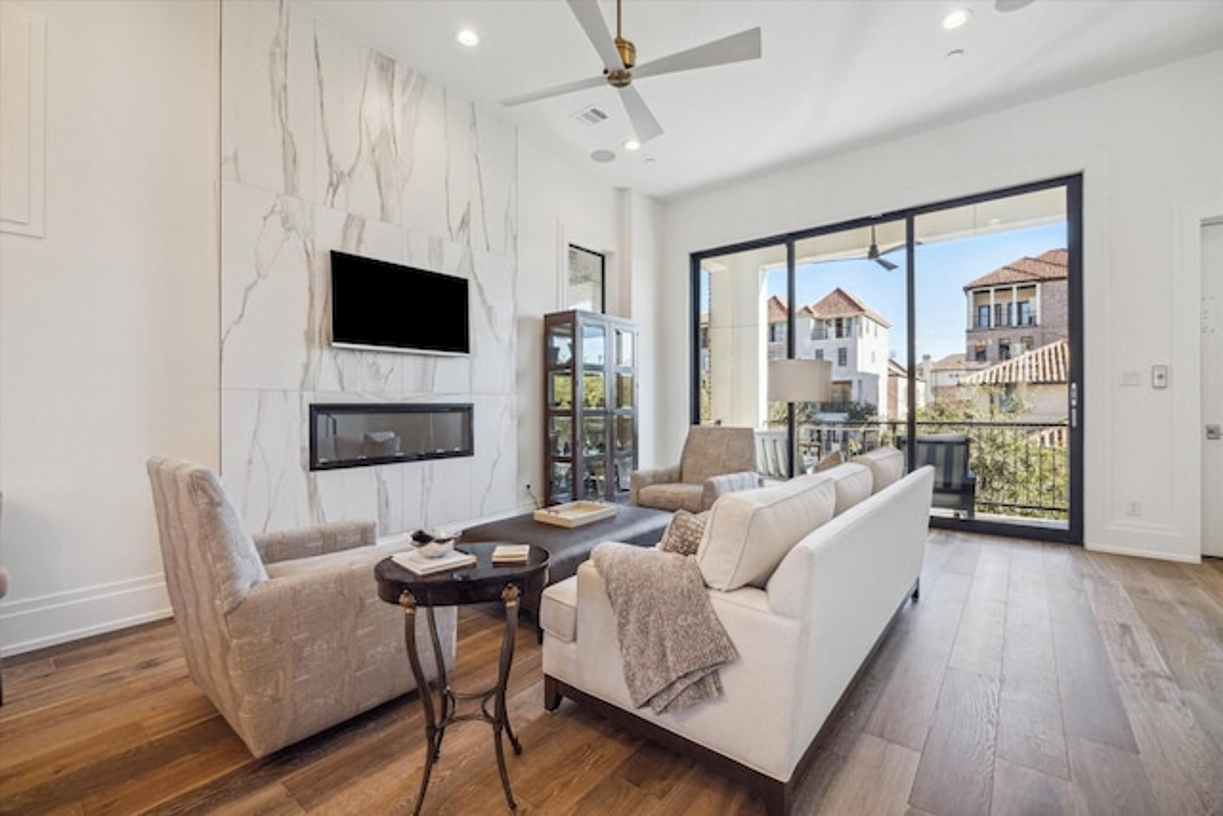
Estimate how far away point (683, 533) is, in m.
1.837
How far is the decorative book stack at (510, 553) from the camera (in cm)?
171.5
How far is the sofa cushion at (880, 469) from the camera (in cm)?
277.7
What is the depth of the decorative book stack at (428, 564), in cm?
161.6
